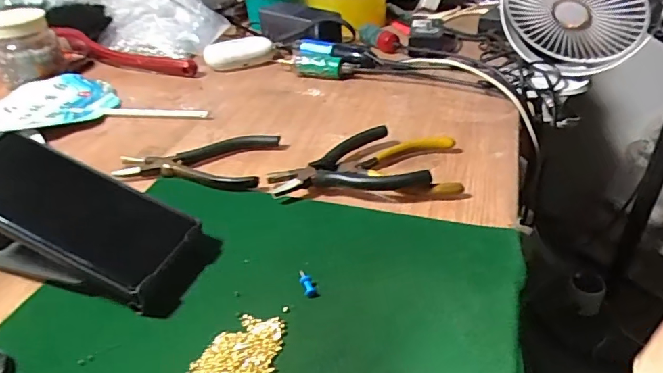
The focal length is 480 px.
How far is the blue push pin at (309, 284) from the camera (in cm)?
31.8
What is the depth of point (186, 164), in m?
0.43
